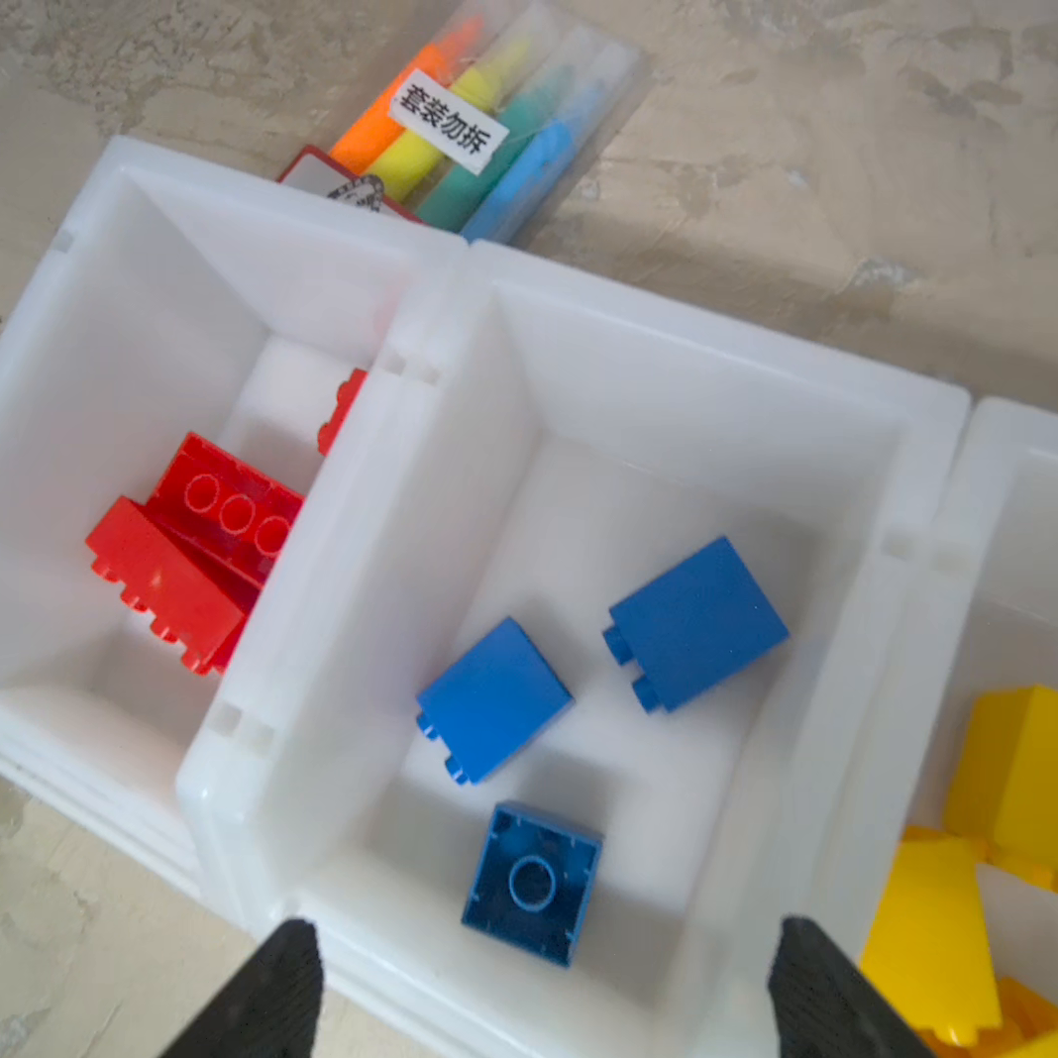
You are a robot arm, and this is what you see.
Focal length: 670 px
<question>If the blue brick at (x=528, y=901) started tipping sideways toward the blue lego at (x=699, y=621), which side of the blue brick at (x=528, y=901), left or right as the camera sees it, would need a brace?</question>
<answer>Right</answer>
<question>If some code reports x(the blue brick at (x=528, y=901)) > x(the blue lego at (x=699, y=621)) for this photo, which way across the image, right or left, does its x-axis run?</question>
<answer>Left</answer>
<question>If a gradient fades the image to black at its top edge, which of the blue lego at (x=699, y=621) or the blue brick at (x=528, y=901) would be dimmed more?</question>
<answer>The blue lego</answer>
